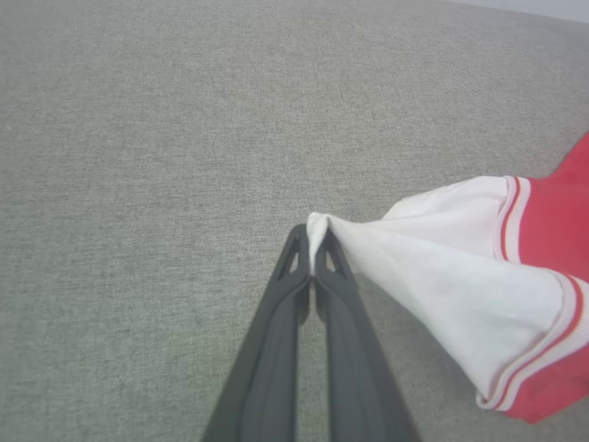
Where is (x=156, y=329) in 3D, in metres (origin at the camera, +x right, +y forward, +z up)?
(-0.065, 0.149, -0.051)

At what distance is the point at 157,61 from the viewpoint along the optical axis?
236mm

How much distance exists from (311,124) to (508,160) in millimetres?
145

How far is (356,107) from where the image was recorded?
0.219 meters

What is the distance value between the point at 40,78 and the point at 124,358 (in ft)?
0.705

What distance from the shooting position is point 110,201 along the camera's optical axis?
175 millimetres

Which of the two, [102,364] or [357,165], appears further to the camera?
[357,165]

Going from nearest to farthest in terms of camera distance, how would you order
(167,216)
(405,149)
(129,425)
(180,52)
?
1. (129,425)
2. (167,216)
3. (405,149)
4. (180,52)

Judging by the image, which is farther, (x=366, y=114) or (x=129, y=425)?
(x=366, y=114)

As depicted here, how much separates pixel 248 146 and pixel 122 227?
8.6cm

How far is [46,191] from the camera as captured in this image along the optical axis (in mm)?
178

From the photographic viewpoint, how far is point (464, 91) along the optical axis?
237 mm

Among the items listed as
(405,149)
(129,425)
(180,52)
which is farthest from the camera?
(180,52)

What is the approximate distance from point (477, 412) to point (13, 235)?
0.254m

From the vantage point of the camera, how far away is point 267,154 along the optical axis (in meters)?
0.194

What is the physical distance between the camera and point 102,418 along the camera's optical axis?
135mm

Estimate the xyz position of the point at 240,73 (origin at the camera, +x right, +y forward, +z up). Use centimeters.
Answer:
(-4.2, 23.2, 11.4)

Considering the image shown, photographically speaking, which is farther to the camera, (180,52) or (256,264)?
(180,52)

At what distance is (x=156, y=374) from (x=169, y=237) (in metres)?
0.066

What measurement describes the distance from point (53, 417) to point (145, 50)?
0.247m

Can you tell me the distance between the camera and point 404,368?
0.479 feet

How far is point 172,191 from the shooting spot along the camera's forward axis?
0.589ft

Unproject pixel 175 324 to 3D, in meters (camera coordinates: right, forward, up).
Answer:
(-0.056, 0.150, -0.049)
